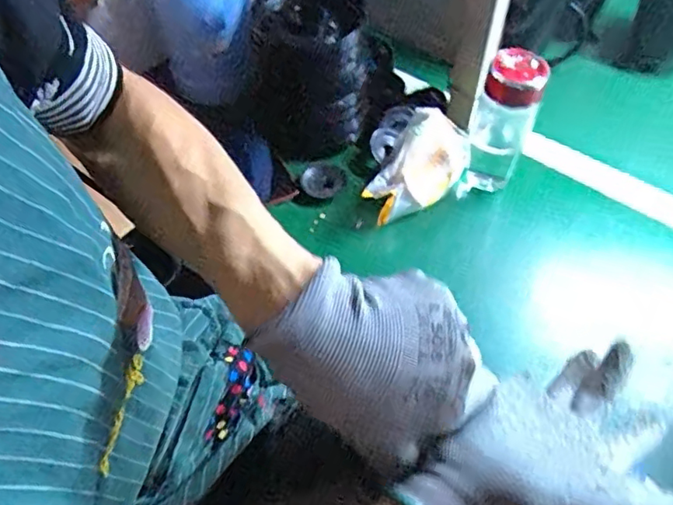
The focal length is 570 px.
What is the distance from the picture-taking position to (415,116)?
776 millimetres

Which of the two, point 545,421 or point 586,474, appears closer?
point 586,474

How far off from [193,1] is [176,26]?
0.198 feet

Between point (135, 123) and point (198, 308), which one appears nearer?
point (135, 123)

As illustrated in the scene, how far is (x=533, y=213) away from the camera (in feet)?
2.478

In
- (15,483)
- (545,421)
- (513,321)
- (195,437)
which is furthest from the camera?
(513,321)

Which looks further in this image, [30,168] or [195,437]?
[195,437]

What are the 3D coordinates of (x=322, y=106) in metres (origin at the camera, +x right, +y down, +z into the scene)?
(-0.018, -0.191, 0.753)

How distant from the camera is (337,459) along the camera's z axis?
0.462 meters

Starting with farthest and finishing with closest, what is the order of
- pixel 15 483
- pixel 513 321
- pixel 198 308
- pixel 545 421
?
pixel 513 321, pixel 198 308, pixel 545 421, pixel 15 483

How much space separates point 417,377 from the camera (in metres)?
0.281

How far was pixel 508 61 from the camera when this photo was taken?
0.643 meters

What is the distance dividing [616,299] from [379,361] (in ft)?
1.851

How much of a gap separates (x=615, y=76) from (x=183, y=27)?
27.47 inches

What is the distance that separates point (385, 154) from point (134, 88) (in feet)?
1.503

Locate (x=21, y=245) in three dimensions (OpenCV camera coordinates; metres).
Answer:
(-0.126, -0.003, 0.230)

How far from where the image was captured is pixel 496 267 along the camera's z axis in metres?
0.750

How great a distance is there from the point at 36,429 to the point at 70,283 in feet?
0.206

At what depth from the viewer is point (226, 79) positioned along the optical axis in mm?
785

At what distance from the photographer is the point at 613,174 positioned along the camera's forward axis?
77.8 cm

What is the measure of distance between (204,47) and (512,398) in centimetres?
62.7

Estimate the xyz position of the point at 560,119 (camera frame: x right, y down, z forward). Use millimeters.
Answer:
(425, -253, 1090)

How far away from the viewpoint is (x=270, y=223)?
31.6 centimetres
